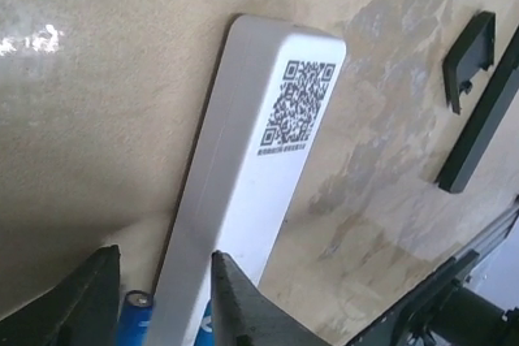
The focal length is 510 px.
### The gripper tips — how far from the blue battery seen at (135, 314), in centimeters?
Around 2.7 cm, I'd say.

